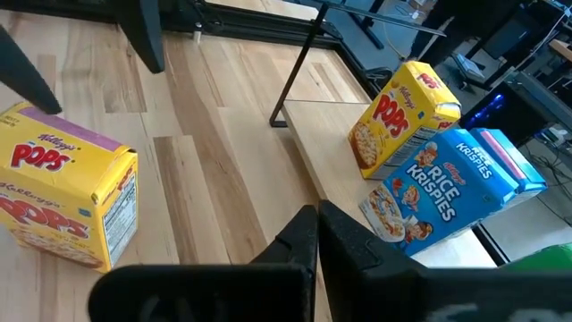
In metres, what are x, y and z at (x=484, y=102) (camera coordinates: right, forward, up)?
(1.762, 2.634, 0.535)

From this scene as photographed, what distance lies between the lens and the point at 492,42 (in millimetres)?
3923

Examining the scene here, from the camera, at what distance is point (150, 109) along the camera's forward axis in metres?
0.358

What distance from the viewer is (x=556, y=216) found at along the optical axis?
2.388 meters

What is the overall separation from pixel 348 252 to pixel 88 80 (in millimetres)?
403

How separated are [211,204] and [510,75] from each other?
315.1 cm

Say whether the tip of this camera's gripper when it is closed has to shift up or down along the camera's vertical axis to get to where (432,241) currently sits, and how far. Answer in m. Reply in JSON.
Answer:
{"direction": "down", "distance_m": 0.055}

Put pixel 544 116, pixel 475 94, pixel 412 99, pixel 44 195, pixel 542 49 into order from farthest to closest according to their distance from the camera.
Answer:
pixel 475 94
pixel 542 49
pixel 544 116
pixel 412 99
pixel 44 195

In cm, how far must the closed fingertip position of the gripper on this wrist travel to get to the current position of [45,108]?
13.4

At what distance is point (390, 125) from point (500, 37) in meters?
4.668

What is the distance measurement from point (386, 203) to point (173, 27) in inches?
16.28

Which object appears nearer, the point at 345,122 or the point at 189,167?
the point at 189,167

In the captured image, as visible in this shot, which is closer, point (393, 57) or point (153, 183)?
point (153, 183)

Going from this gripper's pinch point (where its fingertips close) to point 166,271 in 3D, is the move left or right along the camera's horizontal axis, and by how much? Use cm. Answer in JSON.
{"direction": "left", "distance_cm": 2.6}

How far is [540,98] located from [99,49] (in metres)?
3.091

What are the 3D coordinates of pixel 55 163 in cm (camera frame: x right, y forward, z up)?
(-12.9, 15.5, -0.1)

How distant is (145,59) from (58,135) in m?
0.065

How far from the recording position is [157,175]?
30.9 centimetres

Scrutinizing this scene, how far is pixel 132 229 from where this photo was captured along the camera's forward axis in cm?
24.8

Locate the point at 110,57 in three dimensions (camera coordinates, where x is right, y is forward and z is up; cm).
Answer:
(-24.6, 38.7, 13.9)

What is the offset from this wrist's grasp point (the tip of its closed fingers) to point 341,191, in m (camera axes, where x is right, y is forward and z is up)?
(0.046, 0.225, -0.017)

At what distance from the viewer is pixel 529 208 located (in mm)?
2296

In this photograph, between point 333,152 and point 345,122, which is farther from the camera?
point 345,122

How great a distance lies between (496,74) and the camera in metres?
3.535

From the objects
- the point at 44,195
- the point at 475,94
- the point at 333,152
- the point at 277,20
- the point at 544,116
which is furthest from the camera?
the point at 475,94

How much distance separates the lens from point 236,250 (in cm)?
29.3

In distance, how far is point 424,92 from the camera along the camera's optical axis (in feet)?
0.920
